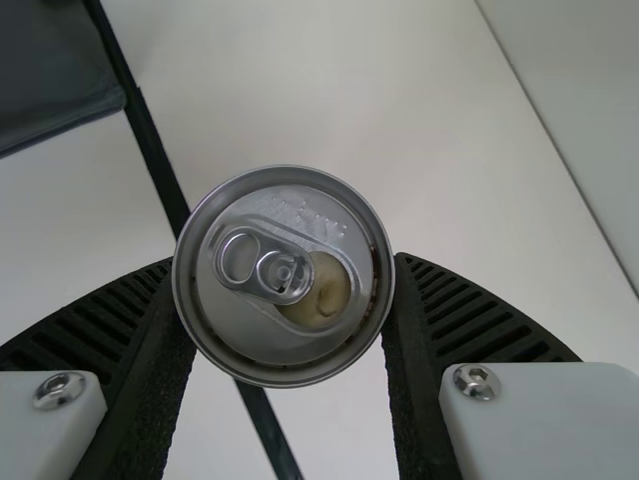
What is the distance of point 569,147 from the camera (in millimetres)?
321

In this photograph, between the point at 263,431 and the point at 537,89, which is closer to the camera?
the point at 263,431

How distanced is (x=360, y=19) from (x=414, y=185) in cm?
15.5

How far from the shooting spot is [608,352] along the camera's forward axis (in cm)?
30.6

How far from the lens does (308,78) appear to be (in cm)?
33.0

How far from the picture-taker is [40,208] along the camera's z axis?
0.31m

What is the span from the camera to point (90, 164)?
31.4 centimetres

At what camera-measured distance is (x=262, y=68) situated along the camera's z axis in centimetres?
33.0

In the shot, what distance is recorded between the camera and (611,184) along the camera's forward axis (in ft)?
1.00

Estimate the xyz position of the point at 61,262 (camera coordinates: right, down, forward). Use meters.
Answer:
(-0.202, 0.018, 0.303)

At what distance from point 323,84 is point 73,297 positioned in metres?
0.26

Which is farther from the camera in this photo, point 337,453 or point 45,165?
point 45,165

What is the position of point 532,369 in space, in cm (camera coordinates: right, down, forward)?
(3.6, 2.2, 6.5)

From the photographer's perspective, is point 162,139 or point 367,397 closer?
point 367,397

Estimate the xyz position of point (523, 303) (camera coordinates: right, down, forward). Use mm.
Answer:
(161, 51, 309)

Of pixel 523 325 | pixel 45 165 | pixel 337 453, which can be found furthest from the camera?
pixel 45 165

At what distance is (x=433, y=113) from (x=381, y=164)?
0.06m

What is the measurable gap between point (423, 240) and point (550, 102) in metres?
0.16

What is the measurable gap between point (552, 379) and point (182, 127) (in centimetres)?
32.0

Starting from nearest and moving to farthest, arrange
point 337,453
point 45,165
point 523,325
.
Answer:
point 523,325 → point 337,453 → point 45,165

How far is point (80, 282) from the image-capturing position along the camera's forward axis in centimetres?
30.1

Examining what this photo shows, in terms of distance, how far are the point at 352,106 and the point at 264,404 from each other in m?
0.25

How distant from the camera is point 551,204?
321 millimetres
